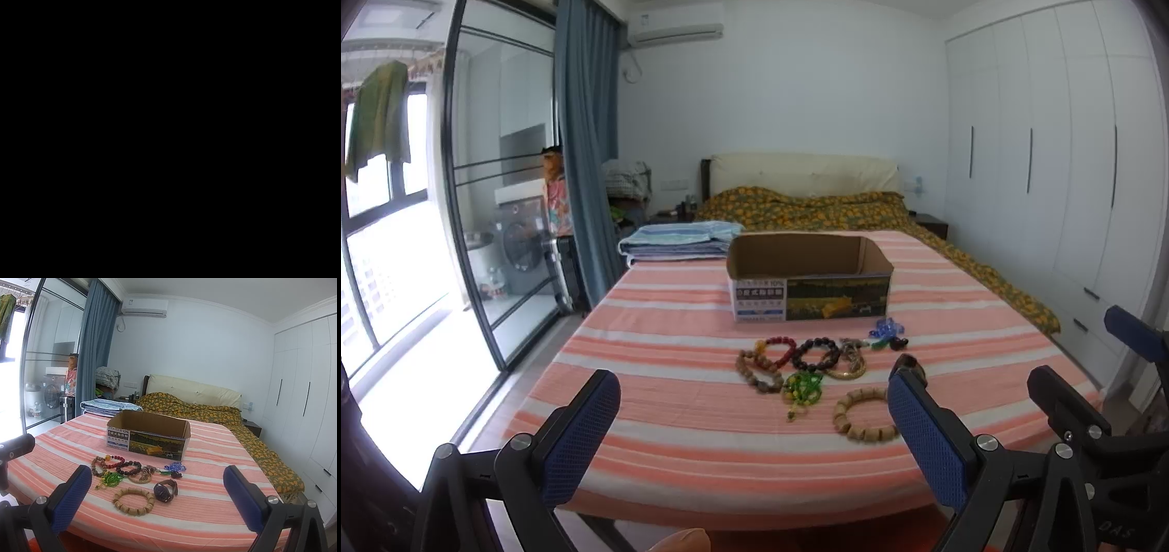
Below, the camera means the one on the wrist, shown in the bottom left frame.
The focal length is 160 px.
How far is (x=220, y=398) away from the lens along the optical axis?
2.66m

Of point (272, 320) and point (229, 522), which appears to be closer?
point (229, 522)

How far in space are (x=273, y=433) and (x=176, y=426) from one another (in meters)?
2.48

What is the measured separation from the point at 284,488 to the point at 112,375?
281.9cm

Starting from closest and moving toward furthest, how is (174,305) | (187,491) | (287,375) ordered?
(187,491), (287,375), (174,305)

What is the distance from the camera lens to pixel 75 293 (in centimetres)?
158.1

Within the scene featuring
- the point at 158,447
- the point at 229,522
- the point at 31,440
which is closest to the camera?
the point at 31,440

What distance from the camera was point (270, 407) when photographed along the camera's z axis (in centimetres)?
260.9

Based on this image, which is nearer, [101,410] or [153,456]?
[153,456]

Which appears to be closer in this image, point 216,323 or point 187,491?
point 187,491

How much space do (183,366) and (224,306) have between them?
1.53m

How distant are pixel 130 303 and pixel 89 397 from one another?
1.87 metres

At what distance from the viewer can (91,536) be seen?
219 millimetres

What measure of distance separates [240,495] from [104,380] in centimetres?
273.7

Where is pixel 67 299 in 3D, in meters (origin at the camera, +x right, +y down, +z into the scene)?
(-1.382, -1.665, 1.470)

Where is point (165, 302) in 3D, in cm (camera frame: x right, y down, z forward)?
(-1.1, -197.6, 231.9)

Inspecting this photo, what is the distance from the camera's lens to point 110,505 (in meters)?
0.28

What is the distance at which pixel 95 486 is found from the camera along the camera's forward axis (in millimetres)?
332

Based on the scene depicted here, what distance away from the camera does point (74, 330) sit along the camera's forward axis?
2.24m

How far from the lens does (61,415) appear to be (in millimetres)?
1941

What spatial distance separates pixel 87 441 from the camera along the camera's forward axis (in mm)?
543

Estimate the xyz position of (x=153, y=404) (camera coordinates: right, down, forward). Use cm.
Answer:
(-22.4, -15.9, 244.4)

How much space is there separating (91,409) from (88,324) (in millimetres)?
1586
